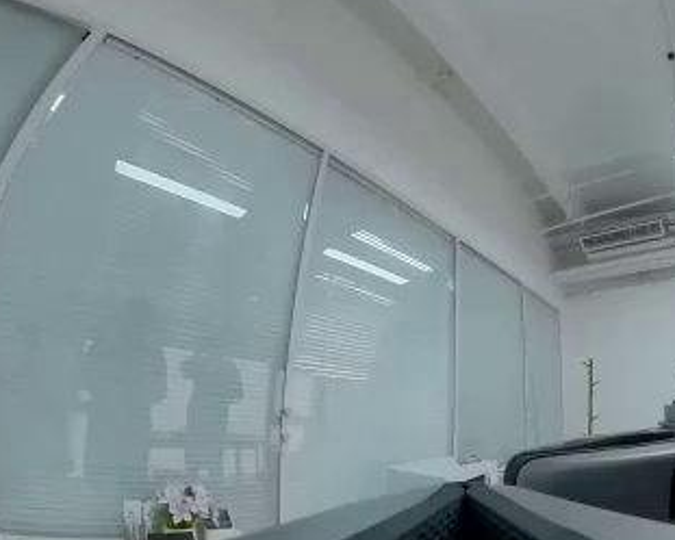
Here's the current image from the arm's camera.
What is the distance between the camera and point (304,371)? (in m)
about 1.27m
Estimate, in the real 3D scene, the distance from point (387,55) to point (663,389). (in m)
about 3.41m
Which is closer to where the photo was taken from, point (387,228) or point (302,413)?
point (302,413)
How far does the camera sit from point (519,304)? (in m)
about 2.28m
From this vantage point, how far off is point (387,55)? (in m)
about 1.95m
